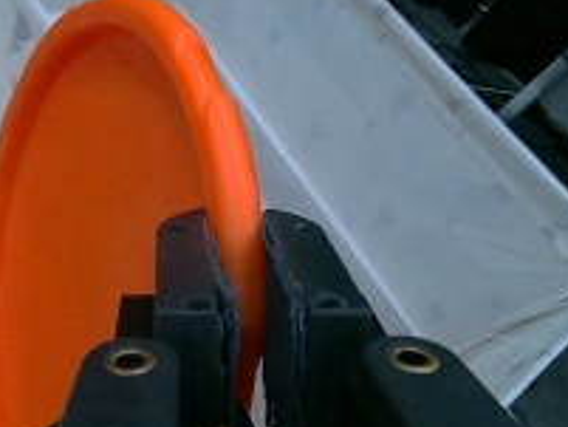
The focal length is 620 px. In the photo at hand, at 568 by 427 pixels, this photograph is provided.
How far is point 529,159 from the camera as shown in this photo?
1.492 feet

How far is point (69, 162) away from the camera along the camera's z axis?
0.204 m

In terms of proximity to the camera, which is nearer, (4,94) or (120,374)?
(120,374)

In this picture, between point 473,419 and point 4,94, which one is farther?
point 4,94

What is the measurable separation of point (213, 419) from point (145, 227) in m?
0.105

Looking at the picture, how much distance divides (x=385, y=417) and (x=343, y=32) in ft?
1.614

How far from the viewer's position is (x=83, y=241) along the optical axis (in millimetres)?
201

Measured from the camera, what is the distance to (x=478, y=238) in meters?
0.503

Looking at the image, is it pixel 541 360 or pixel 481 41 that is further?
pixel 481 41

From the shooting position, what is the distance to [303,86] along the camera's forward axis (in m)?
0.577

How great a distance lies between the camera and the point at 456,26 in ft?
7.247

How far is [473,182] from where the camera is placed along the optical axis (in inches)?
19.29

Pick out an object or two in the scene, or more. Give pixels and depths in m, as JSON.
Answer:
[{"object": "plate", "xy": [83, 230], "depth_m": 0.201}, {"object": "bin wall", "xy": [377, 120], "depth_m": 0.532}]

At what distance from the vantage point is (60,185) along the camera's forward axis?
20.9 centimetres

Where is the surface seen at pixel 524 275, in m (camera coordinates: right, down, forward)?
(0.173, 0.046, 0.485)

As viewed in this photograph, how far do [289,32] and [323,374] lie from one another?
52.1 cm

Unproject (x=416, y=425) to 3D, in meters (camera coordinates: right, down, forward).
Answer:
(0.013, 0.021, 0.063)

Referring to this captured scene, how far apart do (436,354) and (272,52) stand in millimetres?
541
